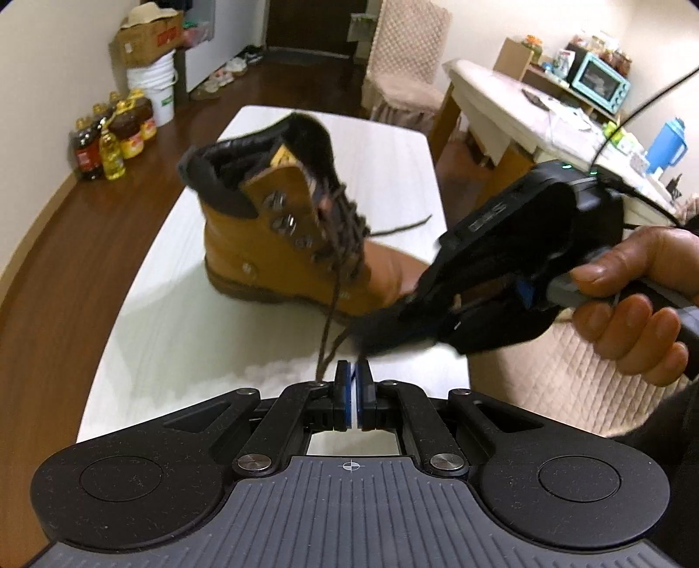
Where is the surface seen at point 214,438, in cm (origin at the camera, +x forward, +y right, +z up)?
(6.6, -3.2, -3.5)

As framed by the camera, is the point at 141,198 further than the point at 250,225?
Yes

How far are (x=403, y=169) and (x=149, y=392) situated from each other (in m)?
0.517

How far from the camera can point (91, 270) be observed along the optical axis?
1.042 meters

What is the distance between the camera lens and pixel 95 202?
4.039 ft

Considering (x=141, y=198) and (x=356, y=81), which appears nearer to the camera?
(x=141, y=198)

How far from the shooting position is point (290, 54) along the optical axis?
261.2 centimetres

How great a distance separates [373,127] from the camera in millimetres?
619

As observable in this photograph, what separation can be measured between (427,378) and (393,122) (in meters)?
1.446

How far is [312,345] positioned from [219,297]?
11.0cm

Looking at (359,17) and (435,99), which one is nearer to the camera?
(435,99)

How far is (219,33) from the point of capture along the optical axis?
173.2 cm

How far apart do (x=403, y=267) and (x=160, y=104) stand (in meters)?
2.047

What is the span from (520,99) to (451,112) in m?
0.400

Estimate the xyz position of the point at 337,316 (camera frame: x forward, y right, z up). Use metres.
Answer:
(0.331, -0.015, -0.029)

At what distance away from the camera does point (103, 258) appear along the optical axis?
3.552 feet

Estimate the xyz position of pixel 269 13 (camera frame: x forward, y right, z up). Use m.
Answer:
(2.232, -0.786, 2.625)

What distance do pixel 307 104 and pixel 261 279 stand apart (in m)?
2.127

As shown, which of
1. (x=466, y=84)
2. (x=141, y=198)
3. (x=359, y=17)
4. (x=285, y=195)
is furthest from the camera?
(x=359, y=17)

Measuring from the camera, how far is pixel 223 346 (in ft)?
0.968

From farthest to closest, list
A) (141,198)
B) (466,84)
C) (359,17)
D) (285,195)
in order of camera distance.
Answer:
(359,17)
(141,198)
(466,84)
(285,195)

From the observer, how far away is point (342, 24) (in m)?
2.386

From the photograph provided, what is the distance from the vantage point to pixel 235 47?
2086 mm
